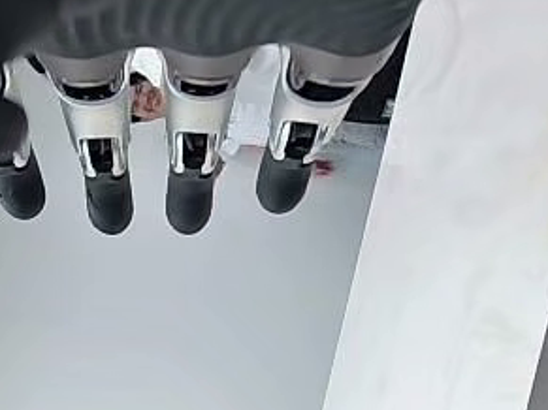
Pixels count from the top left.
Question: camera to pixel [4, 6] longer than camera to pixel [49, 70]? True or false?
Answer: False.

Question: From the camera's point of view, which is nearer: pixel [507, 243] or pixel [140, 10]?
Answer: Pixel [140, 10].

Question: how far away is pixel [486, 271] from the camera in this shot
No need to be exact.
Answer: ~531 mm.

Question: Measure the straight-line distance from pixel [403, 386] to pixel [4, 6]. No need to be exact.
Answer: ~637 mm.

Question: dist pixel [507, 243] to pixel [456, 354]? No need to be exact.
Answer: ~100 mm.

